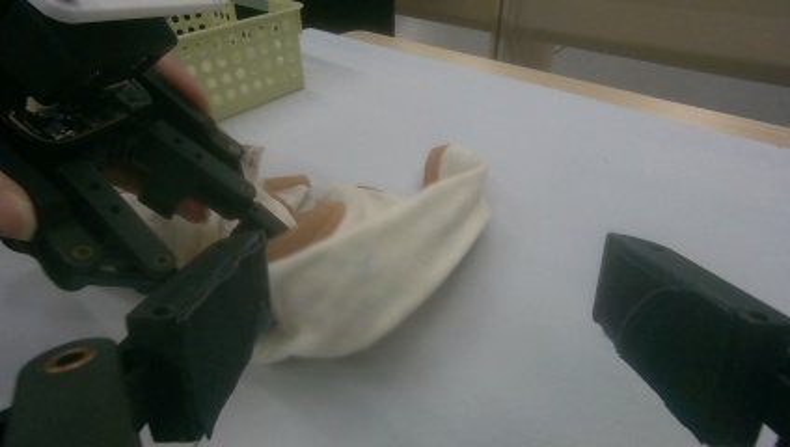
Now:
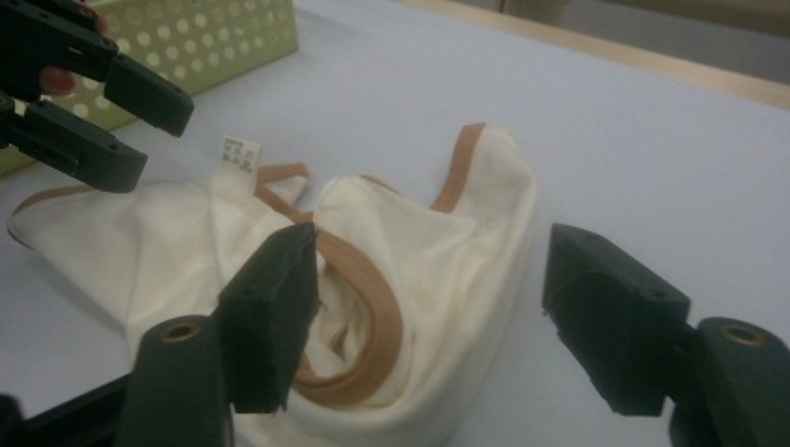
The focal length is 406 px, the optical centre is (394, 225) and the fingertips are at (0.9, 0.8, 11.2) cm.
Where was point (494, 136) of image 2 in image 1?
[455, 152]
